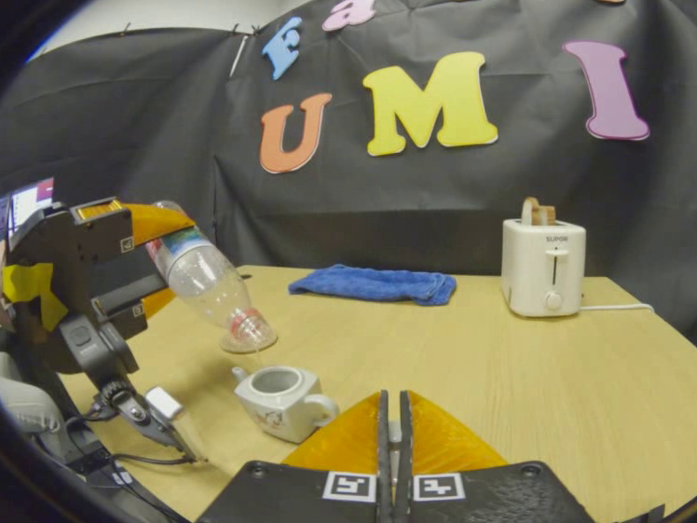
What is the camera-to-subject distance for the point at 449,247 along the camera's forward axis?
0.763m

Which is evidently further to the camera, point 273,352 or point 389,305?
point 389,305

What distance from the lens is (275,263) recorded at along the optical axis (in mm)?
1161

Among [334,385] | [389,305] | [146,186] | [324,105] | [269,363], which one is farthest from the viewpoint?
[146,186]

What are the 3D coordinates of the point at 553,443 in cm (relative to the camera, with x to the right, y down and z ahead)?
(17.2, 17.7, 17.4)

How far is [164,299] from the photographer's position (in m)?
0.285

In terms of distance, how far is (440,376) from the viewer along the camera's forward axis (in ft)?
1.074

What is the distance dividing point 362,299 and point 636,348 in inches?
21.09

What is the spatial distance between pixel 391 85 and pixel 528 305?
0.754 m

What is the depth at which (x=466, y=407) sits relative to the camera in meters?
0.258

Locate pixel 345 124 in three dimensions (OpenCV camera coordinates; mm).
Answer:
(-23, -485, 873)

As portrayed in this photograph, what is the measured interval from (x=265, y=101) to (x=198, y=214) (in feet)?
2.075

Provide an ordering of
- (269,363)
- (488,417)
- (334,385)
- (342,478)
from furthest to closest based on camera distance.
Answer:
(269,363) > (334,385) > (488,417) > (342,478)

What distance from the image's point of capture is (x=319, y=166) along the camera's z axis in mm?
952

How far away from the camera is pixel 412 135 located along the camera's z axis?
29.57 inches

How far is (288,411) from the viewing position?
21.0cm

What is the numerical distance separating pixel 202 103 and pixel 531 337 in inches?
63.98

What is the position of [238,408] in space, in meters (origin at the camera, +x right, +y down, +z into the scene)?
(-0.130, 0.181, 0.291)

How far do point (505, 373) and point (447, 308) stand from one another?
0.819 ft

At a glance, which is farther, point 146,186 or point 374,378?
point 146,186

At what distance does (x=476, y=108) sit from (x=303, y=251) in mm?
740

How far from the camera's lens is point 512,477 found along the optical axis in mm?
53

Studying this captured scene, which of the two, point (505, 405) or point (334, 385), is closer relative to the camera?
point (505, 405)
